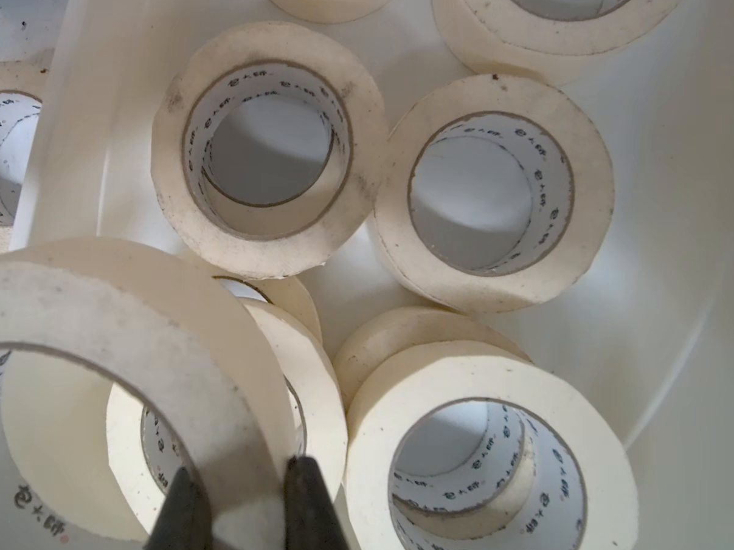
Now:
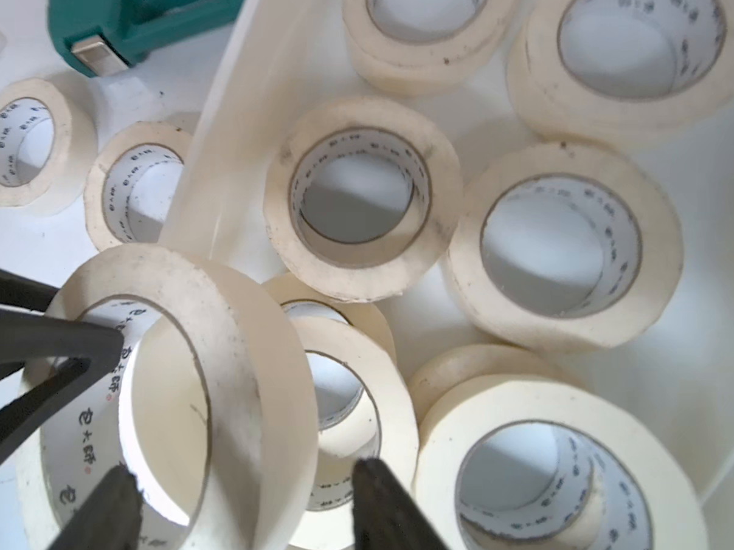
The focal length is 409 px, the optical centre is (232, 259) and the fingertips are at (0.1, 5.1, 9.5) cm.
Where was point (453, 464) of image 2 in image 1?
[385, 458]
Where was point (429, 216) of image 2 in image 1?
[350, 170]
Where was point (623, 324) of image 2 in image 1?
[554, 277]
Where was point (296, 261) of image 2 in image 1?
[196, 236]
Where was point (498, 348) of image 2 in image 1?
[429, 313]
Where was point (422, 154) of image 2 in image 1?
[340, 93]
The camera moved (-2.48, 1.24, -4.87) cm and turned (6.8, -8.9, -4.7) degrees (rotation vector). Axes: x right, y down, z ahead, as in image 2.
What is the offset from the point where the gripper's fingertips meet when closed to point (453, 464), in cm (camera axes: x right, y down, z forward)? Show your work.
Same point in image 1: (385, 458)
Lens distortion: small
With the camera's turn undone = (385, 458) rotated by (-6.8, 8.9, 4.7) degrees = (455, 557)
Parallax in y = 557 - 464 = 93 px
Pixels from centre = 557 - 259 = 298 px
Depth = (focal length * move down - pixels from centre * move ahead) / parallax = (409 * 1.24 - 298 * (-4.87)) / 93 = (507.16 - (-1451.26)) / 93 = 1958.42 / 93 = 21.1 cm
Right of the camera: about 11.4 cm
Down from the camera: about 9.9 cm
From the fingertips = (right, down, depth) - fingertips = (11.4, 9.9, 21.1) - (0.1, 5.1, 9.5) = (11.3, 4.8, 11.6) cm
Between the fingers? no
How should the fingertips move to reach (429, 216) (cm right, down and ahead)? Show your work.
Same point in image 1: (350, 170)
Lens distortion: small, but non-square pixels can throw off triangulation
Depth: about 23.1 cm
Right of the camera: about 11.1 cm
Down from the camera: about -2.2 cm
From the fingertips = (right, down, depth) - fingertips = (11.1, -2.2, 23.1) - (0.1, 5.1, 9.5) = (11.0, -7.3, 13.6) cm
Between the fingers? no
